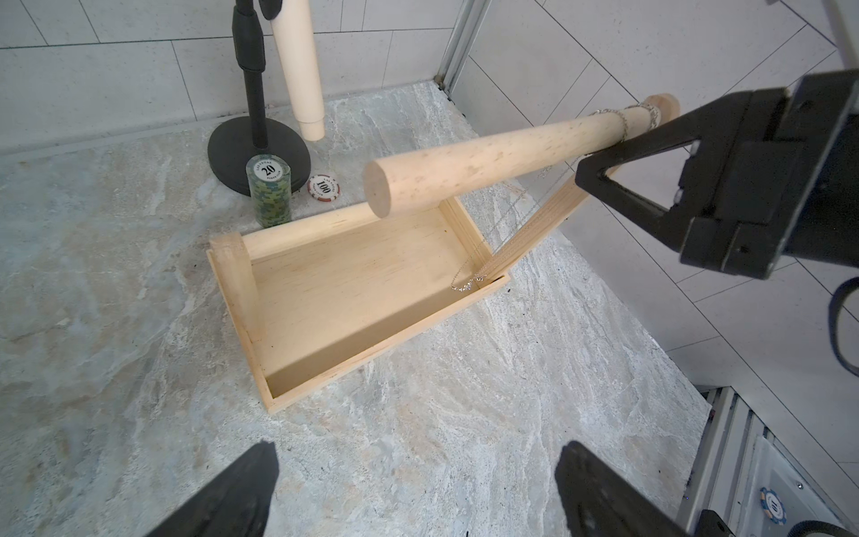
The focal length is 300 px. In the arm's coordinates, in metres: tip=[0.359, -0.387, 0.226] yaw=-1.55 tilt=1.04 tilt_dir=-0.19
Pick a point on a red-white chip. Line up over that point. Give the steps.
Red-white chip: pixel (323, 186)
Where the gripper would land: (336, 464)
Offset right in the image ≈ -0.058 m
Offset up in the image ≈ 0.283 m
Image right, in the arm's axes = (cos(yaw), sin(yaw)) = (cos(-1.55), sin(-1.55)) = (0.021, -1.000)
Image up, in the arm's axes = (-sin(yaw), cos(yaw)) = (1.000, 0.021)
Move = offset right · image right + offset up · image up = -0.058 · (0.021, -1.000) + 0.283 · (1.000, 0.021) = (0.282, 0.064) m
Goal = tip + move = (0.359, -0.387) + (0.282, 0.064) = (0.641, -0.323) m
Length of the move = √(0.282² + 0.064²) = 0.289 m
Lined up to begin with (within 0.02 m)? 0.289 ≥ 0.02, so no
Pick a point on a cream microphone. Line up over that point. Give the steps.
Cream microphone: pixel (298, 70)
Where the gripper would land: (336, 464)
Offset right in the image ≈ -0.086 m
Offset up in the image ≈ 0.270 m
Image right, in the arm's axes = (cos(yaw), sin(yaw)) = (cos(-1.55), sin(-1.55)) = (0.021, -1.000)
Image up, in the arm's axes = (-sin(yaw), cos(yaw)) = (1.000, 0.021)
Move = offset right · image right + offset up · image up = -0.086 · (0.021, -1.000) + 0.270 · (1.000, 0.021) = (0.268, 0.092) m
Goal = tip + move = (0.359, -0.387) + (0.268, 0.092) = (0.627, -0.295) m
Length of the move = √(0.268² + 0.092²) = 0.283 m
Lined up to begin with (within 0.02 m)? 0.283 ≥ 0.02, so no
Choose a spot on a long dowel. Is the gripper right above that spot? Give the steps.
Long dowel: pixel (488, 157)
Where the gripper would land: (336, 464)
Offset right in the image ≈ 0.021 m
Offset up in the image ≈ 0.104 m
Image right, in the arm's axes = (cos(yaw), sin(yaw)) = (cos(-1.55), sin(-1.55)) = (0.021, -1.000)
Image up, in the arm's axes = (-sin(yaw), cos(yaw)) = (1.000, 0.021)
Move = offset right · image right + offset up · image up = 0.021 · (0.021, -1.000) + 0.104 · (1.000, 0.021) = (0.104, -0.019) m
Goal = tip + move = (0.359, -0.387) + (0.104, -0.019) = (0.463, -0.406) m
Length of the move = √(0.104² + (-0.019)²) = 0.106 m
Lined up (within 0.02 m)? 0.106 ≥ 0.02, so no
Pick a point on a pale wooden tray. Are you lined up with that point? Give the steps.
Pale wooden tray: pixel (347, 303)
Where the gripper would land: (336, 464)
Offset right in the image ≈ -0.009 m (as if seen from straight overhead; perspective puts the point's pixel right of the landing spot)
Offset up in the image ≈ 0.144 m
Image right, in the arm's axes = (cos(yaw), sin(yaw)) = (cos(-1.55), sin(-1.55)) = (0.021, -1.000)
Image up, in the arm's axes = (-sin(yaw), cos(yaw)) = (1.000, 0.021)
Move = offset right · image right + offset up · image up = -0.009 · (0.021, -1.000) + 0.144 · (1.000, 0.021) = (0.144, 0.012) m
Goal = tip + move = (0.359, -0.387) + (0.144, 0.012) = (0.503, -0.375) m
Length of the move = √(0.144² + 0.012²) = 0.144 m
Lined up (within 0.02 m)? 0.144 ≥ 0.02, so no
